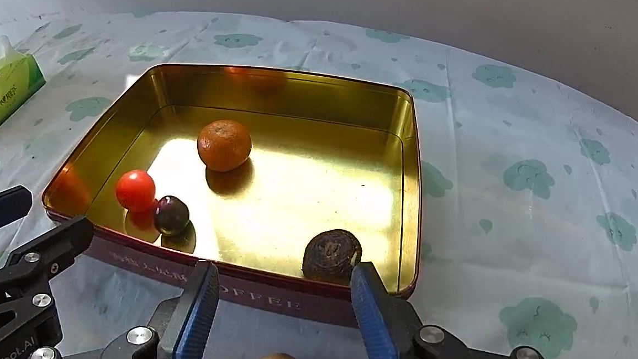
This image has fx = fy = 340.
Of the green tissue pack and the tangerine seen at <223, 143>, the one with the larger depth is the green tissue pack.
